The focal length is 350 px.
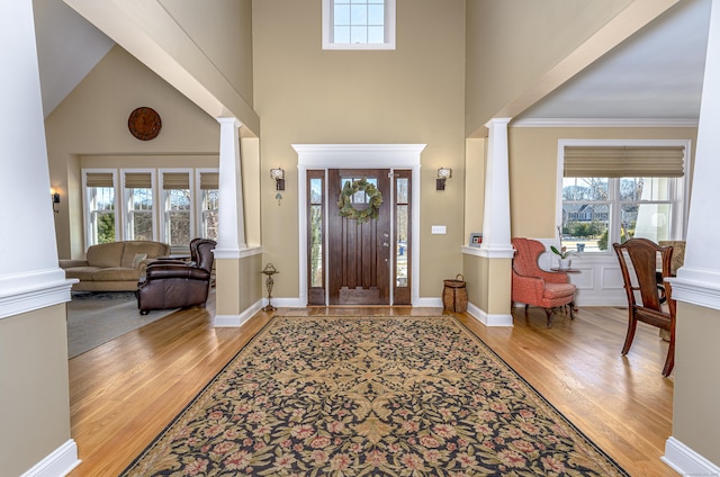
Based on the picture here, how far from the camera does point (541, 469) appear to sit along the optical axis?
1.79m

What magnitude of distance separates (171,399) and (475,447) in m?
2.09

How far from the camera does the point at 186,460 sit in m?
1.85

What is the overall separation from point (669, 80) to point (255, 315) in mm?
5829

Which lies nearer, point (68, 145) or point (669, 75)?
point (669, 75)

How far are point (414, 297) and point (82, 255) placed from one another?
277 inches

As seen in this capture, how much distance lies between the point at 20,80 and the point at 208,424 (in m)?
2.06

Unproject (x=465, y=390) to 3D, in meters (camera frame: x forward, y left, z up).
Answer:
(2.62, -0.79, -1.15)

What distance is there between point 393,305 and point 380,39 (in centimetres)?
411

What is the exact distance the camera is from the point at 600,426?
2176 mm

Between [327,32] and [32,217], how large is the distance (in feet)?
15.8

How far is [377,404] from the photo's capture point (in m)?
2.42

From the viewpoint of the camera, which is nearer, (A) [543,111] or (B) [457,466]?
(B) [457,466]

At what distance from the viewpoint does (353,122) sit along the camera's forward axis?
527 centimetres

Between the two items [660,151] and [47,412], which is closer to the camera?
[47,412]

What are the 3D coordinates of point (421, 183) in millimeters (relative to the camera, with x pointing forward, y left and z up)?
(5305, -939, 836)

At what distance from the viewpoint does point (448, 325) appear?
436cm

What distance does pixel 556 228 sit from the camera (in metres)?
5.42

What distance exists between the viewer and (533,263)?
5039 mm

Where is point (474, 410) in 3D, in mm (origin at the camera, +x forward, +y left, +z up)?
(2346, -773, -1162)

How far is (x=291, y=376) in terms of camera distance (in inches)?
113

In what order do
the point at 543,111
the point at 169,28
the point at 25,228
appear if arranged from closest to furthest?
the point at 25,228
the point at 169,28
the point at 543,111

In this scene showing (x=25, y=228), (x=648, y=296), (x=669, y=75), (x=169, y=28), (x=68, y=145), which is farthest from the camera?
(x=68, y=145)
